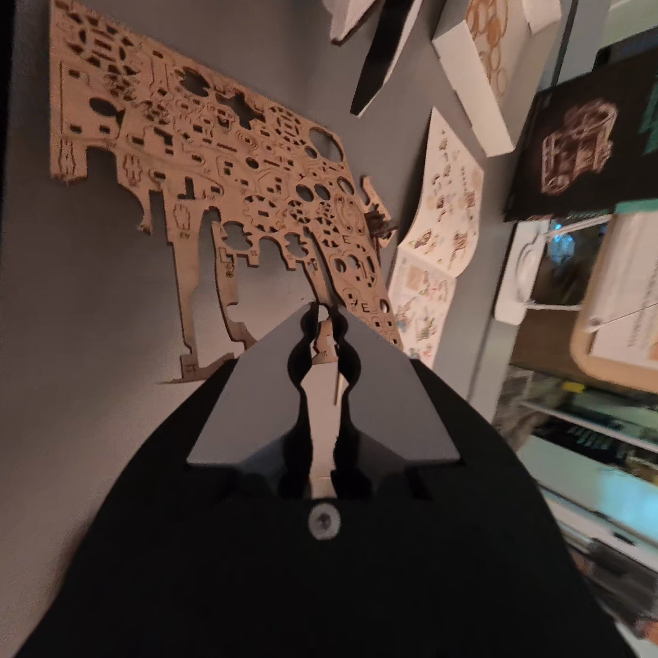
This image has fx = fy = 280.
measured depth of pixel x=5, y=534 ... 150 mm
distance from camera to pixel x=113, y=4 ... 134 mm
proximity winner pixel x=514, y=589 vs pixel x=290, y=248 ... Pixel x=514, y=589
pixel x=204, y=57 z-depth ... 160 mm
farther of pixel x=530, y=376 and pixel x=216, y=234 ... Pixel x=530, y=376
